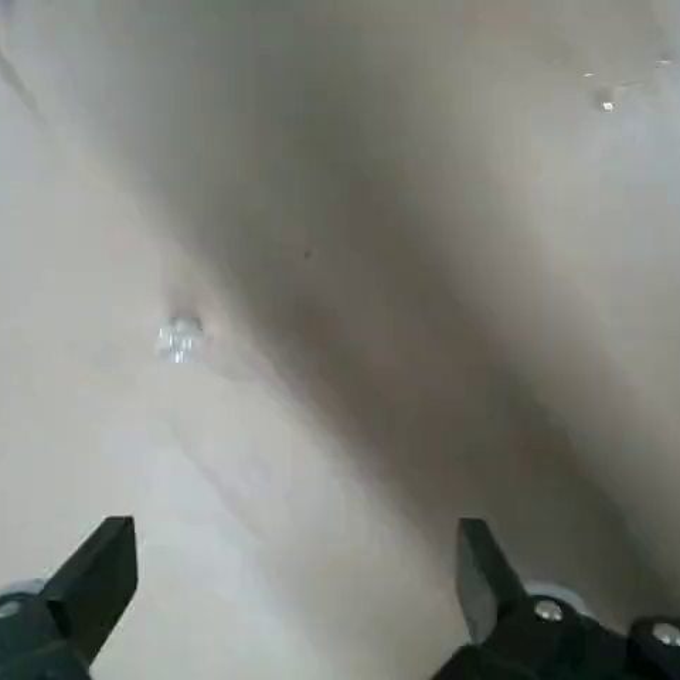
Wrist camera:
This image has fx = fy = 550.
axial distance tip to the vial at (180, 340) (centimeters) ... 31.1
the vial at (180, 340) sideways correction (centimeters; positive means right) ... -12.3
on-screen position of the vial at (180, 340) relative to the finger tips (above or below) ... above
